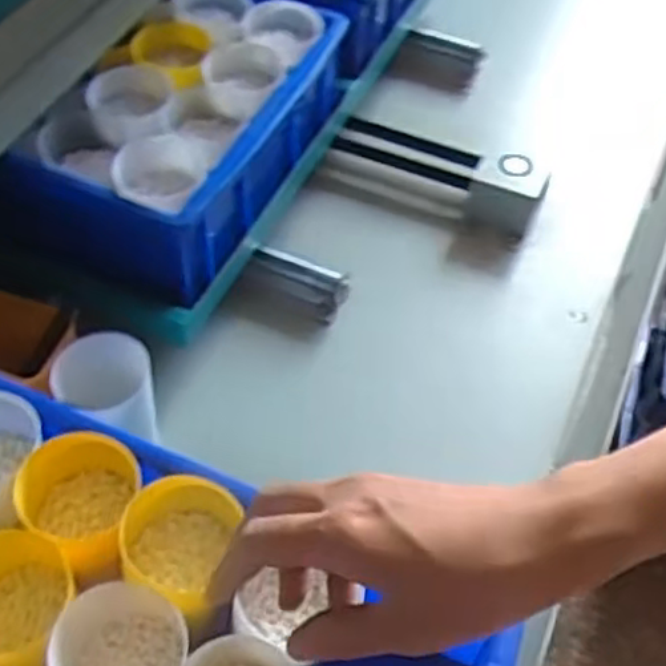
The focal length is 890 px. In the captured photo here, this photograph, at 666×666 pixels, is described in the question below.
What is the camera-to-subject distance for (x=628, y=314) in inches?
26.74

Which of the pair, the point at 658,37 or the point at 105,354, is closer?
the point at 105,354

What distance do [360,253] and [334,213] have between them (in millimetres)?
59

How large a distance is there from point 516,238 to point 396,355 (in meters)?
0.16

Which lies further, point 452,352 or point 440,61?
point 440,61

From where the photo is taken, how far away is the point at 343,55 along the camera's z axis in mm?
837

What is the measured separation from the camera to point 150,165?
24.69 inches

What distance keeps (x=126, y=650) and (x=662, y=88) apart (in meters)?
1.26

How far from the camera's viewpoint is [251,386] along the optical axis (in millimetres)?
709

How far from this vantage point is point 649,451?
1.064 ft

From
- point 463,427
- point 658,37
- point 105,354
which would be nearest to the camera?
point 105,354

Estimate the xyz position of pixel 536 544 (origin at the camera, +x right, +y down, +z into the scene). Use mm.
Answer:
(73, 76, 319)

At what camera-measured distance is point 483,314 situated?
744mm

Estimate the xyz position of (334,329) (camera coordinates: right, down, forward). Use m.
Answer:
(0.001, -0.003, 0.727)

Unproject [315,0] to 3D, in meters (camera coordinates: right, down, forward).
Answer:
(-0.015, -0.290, 0.775)

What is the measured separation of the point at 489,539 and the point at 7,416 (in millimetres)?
303

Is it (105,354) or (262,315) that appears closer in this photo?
(105,354)

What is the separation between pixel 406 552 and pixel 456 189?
0.53m

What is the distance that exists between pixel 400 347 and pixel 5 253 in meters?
0.32

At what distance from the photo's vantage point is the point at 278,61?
2.265 ft

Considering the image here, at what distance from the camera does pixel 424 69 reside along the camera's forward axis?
2.910 ft

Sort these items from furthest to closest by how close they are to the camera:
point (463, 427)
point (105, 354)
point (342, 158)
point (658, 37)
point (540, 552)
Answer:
point (658, 37), point (342, 158), point (463, 427), point (105, 354), point (540, 552)

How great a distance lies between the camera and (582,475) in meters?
0.33
